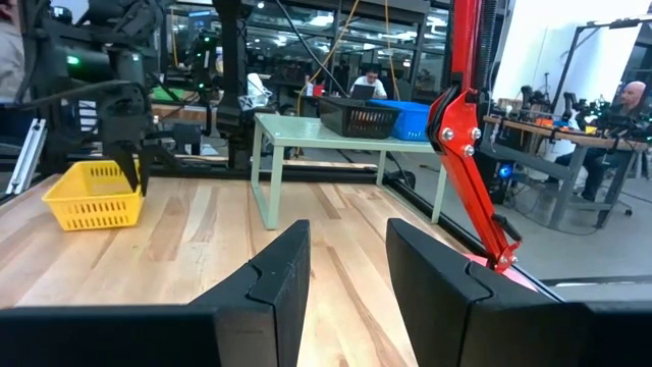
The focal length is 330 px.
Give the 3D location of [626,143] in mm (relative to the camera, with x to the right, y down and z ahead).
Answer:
(2479, -319, 2724)

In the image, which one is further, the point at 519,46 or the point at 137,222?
the point at 519,46

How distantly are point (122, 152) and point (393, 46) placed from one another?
15.493 feet

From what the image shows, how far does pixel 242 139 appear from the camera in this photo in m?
0.729

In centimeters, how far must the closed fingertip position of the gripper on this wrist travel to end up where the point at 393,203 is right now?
62.3

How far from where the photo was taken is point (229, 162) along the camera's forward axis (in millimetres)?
752

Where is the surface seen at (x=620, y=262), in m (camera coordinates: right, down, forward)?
(2.189, 0.596, 2.447)

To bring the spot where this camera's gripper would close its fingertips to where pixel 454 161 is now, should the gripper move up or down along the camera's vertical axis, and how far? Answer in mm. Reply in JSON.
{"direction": "up", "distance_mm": 34}

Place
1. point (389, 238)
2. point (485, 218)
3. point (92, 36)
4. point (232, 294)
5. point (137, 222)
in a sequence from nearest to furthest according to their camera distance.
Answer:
point (232, 294)
point (389, 238)
point (485, 218)
point (92, 36)
point (137, 222)

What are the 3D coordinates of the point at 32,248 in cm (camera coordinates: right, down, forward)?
(-36.5, 8.2, 41.1)

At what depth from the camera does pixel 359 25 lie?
4389 millimetres

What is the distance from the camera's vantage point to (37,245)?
0.419 metres

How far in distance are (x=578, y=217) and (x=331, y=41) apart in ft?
11.121

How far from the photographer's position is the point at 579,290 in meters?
2.042

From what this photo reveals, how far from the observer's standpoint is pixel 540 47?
11.646ft

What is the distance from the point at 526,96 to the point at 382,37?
2011 millimetres

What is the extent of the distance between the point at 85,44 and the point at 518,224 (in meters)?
3.248

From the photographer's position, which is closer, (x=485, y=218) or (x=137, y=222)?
(x=485, y=218)

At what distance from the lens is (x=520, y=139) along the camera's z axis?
344.8cm

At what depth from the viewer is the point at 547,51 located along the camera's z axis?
355.5 centimetres

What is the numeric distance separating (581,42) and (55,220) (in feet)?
15.196

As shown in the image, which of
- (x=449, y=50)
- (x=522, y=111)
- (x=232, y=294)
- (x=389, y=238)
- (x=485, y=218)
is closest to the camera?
(x=232, y=294)

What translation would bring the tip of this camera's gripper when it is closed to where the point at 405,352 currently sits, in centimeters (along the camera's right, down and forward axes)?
(6.9, 14.9, 21.9)

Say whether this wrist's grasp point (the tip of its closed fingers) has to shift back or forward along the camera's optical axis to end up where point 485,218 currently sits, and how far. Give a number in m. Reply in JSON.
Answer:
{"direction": "forward", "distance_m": 0.213}

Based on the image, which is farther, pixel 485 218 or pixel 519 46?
pixel 519 46

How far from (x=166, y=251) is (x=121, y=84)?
0.229 metres

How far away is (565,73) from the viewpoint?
355.5 cm
